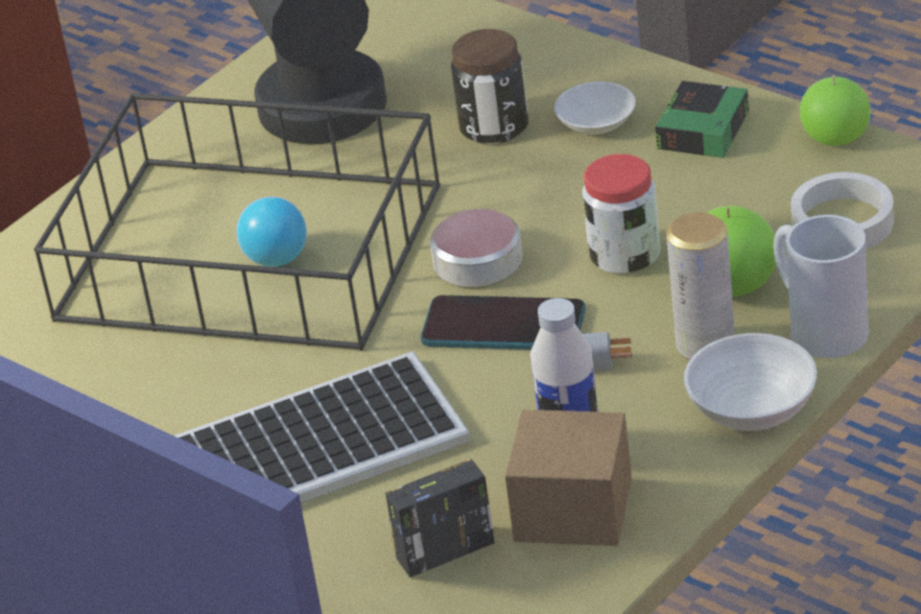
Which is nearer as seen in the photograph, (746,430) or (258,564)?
(258,564)

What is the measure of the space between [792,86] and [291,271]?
73.39 inches

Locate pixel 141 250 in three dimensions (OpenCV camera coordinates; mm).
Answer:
(-309, -54, 2887)

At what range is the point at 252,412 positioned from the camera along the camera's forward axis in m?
2.652

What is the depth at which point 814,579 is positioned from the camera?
3586mm

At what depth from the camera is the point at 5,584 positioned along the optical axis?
229.2cm

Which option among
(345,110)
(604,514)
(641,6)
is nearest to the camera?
(604,514)

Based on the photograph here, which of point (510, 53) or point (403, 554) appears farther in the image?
point (510, 53)

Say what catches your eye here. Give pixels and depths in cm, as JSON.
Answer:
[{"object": "phone", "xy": [487, 321], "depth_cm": 272.6}, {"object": "can", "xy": [476, 247], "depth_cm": 277.2}]

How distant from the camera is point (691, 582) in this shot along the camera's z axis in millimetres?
3606

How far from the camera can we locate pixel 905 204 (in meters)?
2.809

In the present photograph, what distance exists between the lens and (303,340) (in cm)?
273.7

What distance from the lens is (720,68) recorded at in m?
4.471

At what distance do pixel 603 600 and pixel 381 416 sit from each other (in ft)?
0.990

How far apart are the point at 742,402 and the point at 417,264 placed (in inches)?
14.98

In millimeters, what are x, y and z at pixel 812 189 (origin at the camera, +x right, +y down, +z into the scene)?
(332, -111, 2809)

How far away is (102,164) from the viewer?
3.011 meters

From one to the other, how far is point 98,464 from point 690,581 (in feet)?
5.318
